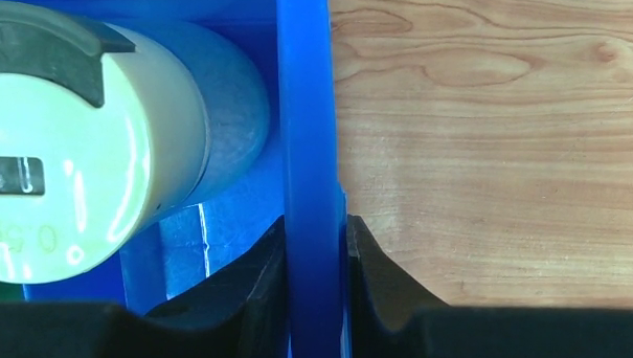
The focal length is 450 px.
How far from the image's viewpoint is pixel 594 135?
0.184m

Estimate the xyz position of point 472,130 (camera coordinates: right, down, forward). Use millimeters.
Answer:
(65, -20, 185)

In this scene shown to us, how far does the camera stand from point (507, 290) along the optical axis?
20.0 centimetres

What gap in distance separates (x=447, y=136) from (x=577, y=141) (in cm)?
5.6

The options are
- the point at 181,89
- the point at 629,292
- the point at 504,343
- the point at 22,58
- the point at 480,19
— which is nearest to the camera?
the point at 504,343

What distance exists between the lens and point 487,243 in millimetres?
195

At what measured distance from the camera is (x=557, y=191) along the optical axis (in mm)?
189

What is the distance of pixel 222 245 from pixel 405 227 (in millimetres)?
79

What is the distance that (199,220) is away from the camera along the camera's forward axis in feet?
0.627

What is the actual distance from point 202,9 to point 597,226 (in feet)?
0.604

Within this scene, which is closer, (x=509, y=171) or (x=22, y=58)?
(x=22, y=58)

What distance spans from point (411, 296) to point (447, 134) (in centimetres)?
11.6

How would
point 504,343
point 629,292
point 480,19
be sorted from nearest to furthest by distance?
point 504,343
point 480,19
point 629,292

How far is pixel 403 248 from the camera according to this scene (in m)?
0.196

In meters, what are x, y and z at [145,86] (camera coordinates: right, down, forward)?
(-0.032, -0.017, 0.085)

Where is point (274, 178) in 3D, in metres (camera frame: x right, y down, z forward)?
(-0.017, 0.000, 0.188)

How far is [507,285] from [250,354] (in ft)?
0.551

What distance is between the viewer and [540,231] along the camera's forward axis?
0.635ft

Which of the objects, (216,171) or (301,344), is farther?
(216,171)

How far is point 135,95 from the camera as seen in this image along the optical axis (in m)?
0.081

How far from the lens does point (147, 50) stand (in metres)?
0.096

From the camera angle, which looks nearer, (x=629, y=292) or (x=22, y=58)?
(x=22, y=58)

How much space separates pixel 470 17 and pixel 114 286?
0.600ft
